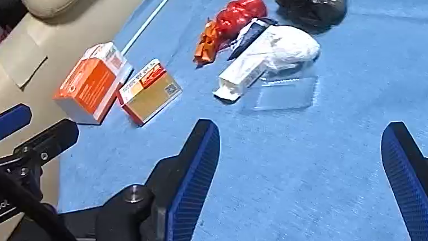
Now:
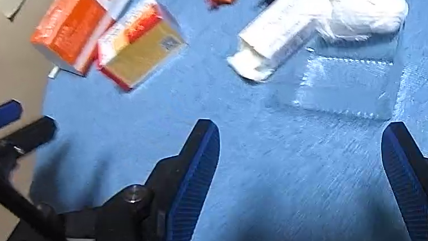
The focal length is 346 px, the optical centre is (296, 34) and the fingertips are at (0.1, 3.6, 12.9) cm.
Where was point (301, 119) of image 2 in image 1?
[259, 116]
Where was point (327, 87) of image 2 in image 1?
[274, 96]
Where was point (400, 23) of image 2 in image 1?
[314, 54]
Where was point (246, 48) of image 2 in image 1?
[224, 84]
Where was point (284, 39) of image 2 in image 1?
[247, 73]
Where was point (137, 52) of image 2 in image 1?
[148, 96]
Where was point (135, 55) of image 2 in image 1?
[147, 98]
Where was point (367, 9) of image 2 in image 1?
[291, 47]
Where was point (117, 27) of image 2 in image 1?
[132, 80]
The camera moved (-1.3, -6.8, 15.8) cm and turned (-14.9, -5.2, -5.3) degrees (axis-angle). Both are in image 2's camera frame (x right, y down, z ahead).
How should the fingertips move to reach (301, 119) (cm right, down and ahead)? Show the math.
In image 1: (259, 116)
Lens distortion: small
Without the rotation = (259, 116) rotated by (14.9, 5.2, 5.3) degrees = (288, 22)
Shift in y = 22 - 119 = -97 px
Pixels from centre = 22 - 34 = -12 px
Depth = (focal length × move down - pixels from centre × move ahead) / shift = (346 × (-6.8) - (-12) × 15.8) / (-97) = (-2352.8 - (-189.6)) / (-97) = -2163.2 / (-97) = 22.3 cm
Right of the camera = (x - centre x) × depth / focal length = (301 - 296) × 22.3 / 346 = 0.3 cm
Down from the camera = (y - centre y) × depth / focal length = (119 - 34) × 22.3 / 346 = 5.5 cm
From the fingertips = (right, down, depth) - fingertips = (0.3, 5.5, 22.3) - (0.1, 3.6, 12.9) = (0.2, 1.9, 9.4) cm
Between the fingers? no
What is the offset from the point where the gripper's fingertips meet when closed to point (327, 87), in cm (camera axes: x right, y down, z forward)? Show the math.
In image 1: (274, 96)
Lens distortion: small
Without the rotation = (274, 96) rotated by (14.9, 5.2, 5.3) degrees = (304, 5)
Shift in y = 5 - 87 = -82 px
Pixels from centre = 5 - 34 = -29 px
Depth = (focal length × move down - pixels from centre × move ahead) / shift = (346 × (-6.8) - (-29) × 15.8) / (-82) = (-2352.8 - (-458.2)) / (-82) = -1894.6 / (-82) = 23.1 cm
Right of the camera = (x - centre x) × depth / focal length = (327 - 296) × 23.1 / 346 = 2.1 cm
Down from the camera = (y - centre y) × depth / focal length = (87 - 34) × 23.1 / 346 = 3.5 cm
From the fingertips = (right, down, depth) - fingertips = (2.1, 3.5, 23.1) - (0.1, 3.6, 12.9) = (2.0, -0.1, 10.2) cm
Between the fingers? no
